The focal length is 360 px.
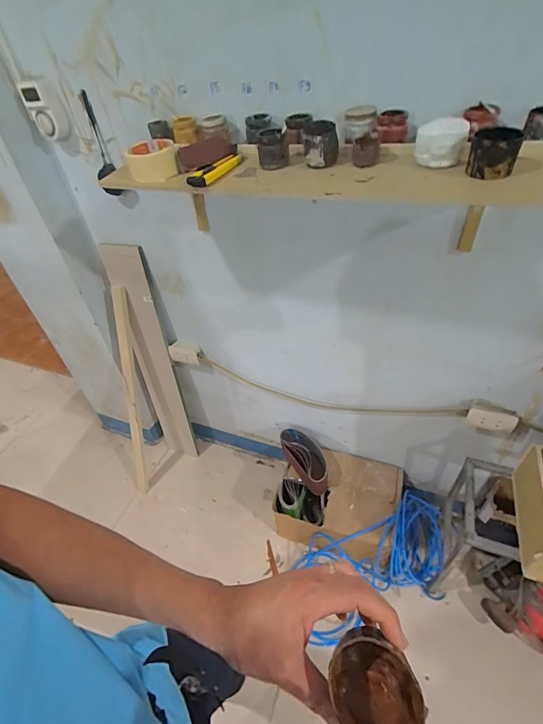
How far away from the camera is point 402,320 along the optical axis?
970mm

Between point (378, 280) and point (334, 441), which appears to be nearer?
point (378, 280)

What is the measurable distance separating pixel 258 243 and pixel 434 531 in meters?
1.229

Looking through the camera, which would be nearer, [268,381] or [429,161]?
[429,161]

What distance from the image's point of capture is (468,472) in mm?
1045

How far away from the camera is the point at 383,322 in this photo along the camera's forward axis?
39.20 inches

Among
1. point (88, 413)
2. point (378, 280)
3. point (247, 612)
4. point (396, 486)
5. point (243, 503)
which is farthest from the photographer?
point (88, 413)

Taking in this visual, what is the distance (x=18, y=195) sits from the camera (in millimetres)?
1121

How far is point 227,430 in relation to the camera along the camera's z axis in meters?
1.672

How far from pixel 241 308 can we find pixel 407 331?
51.2 cm

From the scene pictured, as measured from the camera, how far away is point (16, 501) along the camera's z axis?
343mm

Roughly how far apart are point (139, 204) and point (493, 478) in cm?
143.7

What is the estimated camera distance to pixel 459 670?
1104 mm

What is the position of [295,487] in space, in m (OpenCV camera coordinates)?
(0.092, 0.473, 1.362)

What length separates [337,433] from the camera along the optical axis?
1368mm

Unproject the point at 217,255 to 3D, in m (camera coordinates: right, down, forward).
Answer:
(-0.156, -0.309, 1.045)

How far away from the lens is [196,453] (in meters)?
1.754

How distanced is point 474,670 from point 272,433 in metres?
0.983

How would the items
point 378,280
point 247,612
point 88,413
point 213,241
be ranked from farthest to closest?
point 88,413 > point 213,241 > point 378,280 > point 247,612

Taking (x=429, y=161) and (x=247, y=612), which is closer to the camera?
(x=247, y=612)

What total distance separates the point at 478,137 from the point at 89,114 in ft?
2.991

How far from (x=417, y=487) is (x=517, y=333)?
78.1 centimetres

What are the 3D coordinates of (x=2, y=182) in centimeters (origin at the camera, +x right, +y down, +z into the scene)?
(-82.4, -55.1, 110.7)
